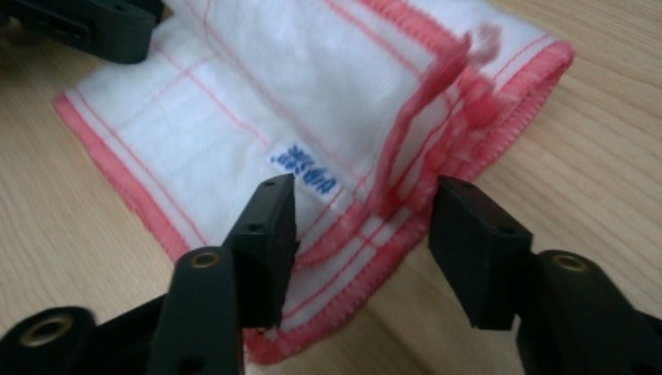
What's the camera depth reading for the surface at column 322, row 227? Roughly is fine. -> Around 10 cm.
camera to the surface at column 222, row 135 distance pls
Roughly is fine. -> That's 12 cm.
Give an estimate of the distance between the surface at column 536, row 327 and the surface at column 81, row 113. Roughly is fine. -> That's roughly 16 cm.
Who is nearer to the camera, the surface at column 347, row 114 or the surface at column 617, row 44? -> The surface at column 347, row 114 is nearer the lens.
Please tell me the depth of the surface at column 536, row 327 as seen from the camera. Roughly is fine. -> 6 cm.
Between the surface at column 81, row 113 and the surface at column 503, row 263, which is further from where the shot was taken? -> The surface at column 81, row 113 is the farther one.
